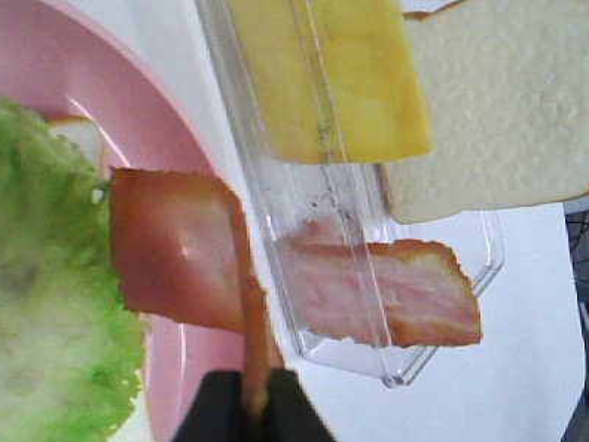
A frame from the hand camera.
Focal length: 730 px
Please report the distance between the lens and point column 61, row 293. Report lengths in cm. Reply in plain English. From the lens, point column 61, row 293 is about 19.1 centimetres away.
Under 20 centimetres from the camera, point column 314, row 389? No.
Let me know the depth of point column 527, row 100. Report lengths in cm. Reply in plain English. The distance from the camera to point column 527, row 100 is 33.9 centimetres.
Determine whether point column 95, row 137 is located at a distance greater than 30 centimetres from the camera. No.
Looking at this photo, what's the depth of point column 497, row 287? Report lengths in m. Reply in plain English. Relative to the camera, point column 497, row 287 sits at a depth of 0.540 metres.
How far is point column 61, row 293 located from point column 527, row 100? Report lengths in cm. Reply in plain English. The distance from point column 61, row 293 to point column 527, row 100 is 23.3 centimetres.
